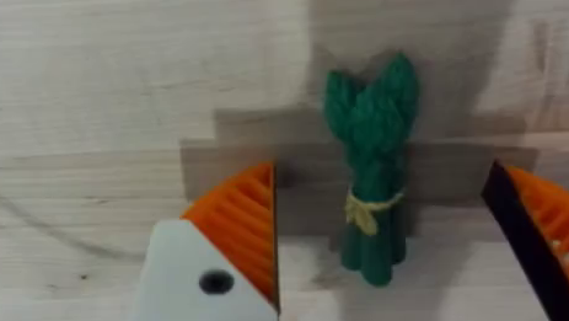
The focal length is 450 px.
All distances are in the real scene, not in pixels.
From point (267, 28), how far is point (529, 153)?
9.5 cm

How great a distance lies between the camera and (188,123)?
146 millimetres

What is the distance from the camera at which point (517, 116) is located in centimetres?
14.3

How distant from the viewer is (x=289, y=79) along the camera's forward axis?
0.138m

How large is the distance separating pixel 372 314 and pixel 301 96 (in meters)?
0.119

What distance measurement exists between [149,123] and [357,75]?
68 millimetres

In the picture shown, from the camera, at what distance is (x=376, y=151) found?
15.8 cm

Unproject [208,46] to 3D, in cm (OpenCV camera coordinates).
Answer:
(-2.2, -3.3, 13.3)

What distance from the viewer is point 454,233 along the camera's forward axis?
0.552 feet

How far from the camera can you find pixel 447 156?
15.1 centimetres

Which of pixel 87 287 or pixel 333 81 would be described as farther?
pixel 87 287

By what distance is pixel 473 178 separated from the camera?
15.5 cm

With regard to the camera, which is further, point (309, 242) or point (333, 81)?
point (309, 242)

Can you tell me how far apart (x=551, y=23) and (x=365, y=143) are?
61 mm

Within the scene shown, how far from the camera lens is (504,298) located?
18.6 cm

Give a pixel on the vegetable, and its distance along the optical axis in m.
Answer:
[372,181], 0.166 m

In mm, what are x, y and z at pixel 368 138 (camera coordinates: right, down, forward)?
(26, -7, 140)
